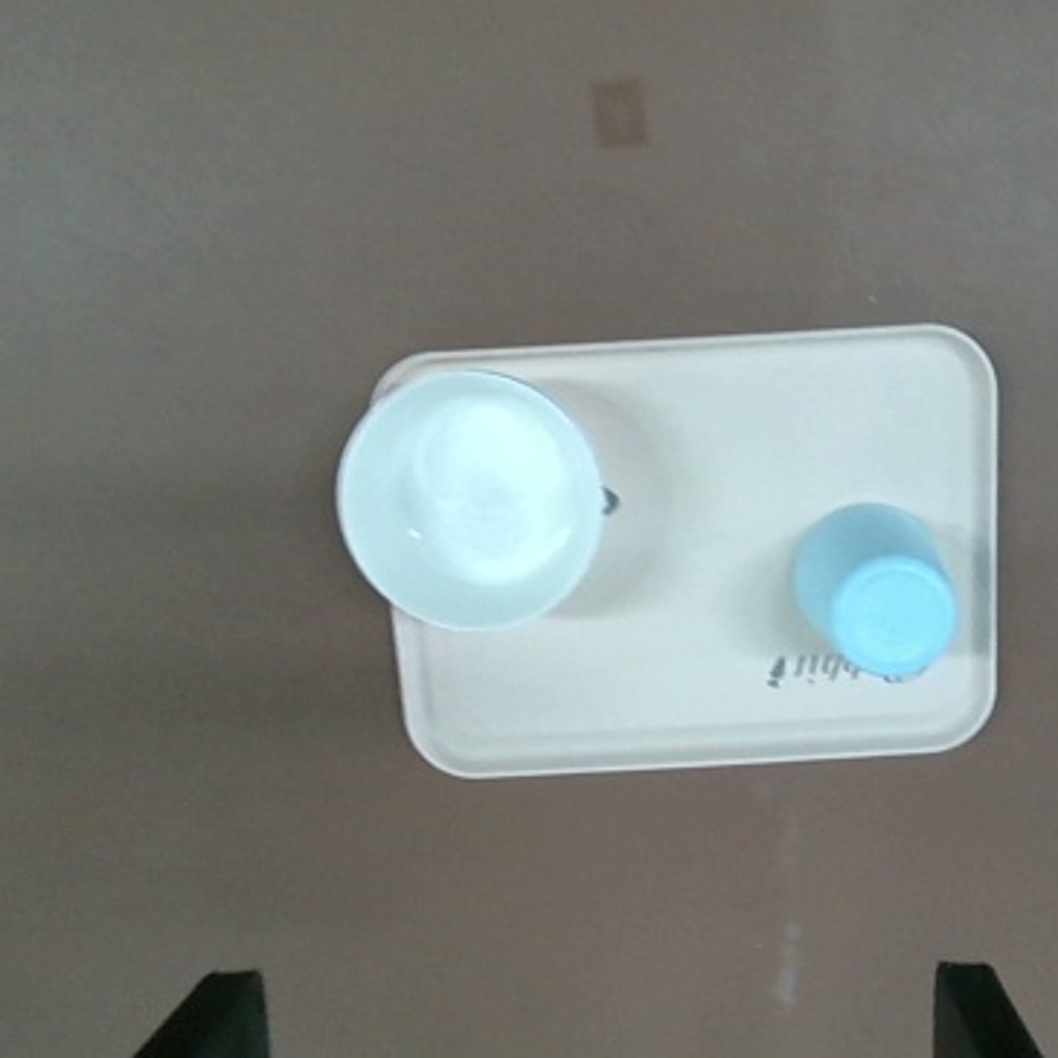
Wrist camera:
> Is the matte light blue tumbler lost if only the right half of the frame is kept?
no
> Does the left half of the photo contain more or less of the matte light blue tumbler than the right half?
less
